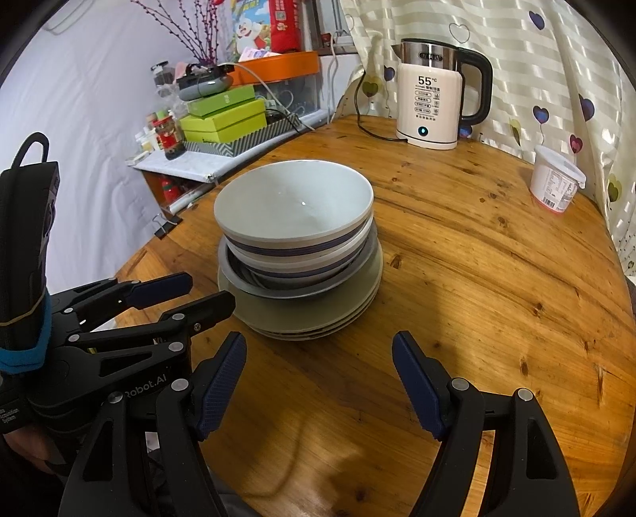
Operator: Guess how far point (373, 116) is from the lens.
Robot: roughly 59.1 centimetres
Operator: Guess how far point (275, 288) is from the lens.
Robot: roughly 15.9 centimetres
Operator: Guess how far point (406, 234) is from the lens.
Robot: roughly 26.5 centimetres
Operator: Guess how far point (279, 198) is from the lens.
Robot: roughly 19.2 centimetres
Operator: Guess how far point (284, 467) is from the lens.
Robot: roughly 13.2 centimetres
Operator: Guess how far point (415, 252) is from the lens.
Robot: roughly 24.7 centimetres
Operator: Along the viewing direction, how far away is point (316, 382)?
Robot: roughly 17.5 centimetres
